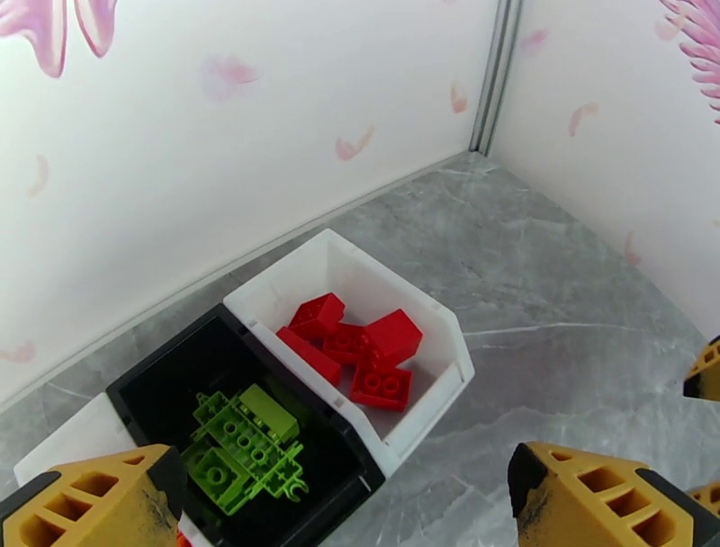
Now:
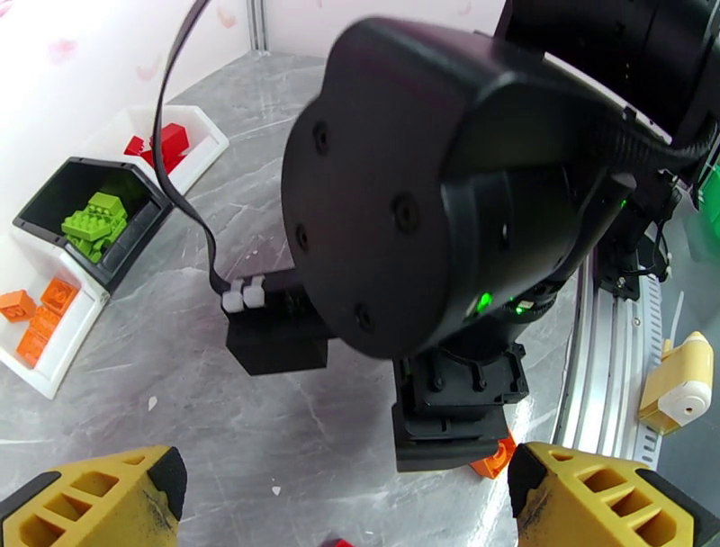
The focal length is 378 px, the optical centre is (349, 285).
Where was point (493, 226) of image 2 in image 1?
moved
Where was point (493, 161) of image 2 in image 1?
moved
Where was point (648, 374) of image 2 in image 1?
out of view
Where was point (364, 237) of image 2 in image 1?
moved
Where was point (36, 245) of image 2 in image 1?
hidden
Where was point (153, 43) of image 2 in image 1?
[367, 109]
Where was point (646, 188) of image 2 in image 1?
out of view
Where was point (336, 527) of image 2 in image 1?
out of view
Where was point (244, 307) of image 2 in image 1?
moved
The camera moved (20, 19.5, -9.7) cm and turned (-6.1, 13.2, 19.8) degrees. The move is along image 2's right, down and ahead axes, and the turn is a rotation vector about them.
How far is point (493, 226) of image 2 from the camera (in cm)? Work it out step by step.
Same point in image 1: it moved, so can't triangulate
Depth ≈ 6.1 cm
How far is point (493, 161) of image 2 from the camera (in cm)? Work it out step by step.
Same point in image 1: it moved, so can't triangulate
Depth ≈ 5.6 cm
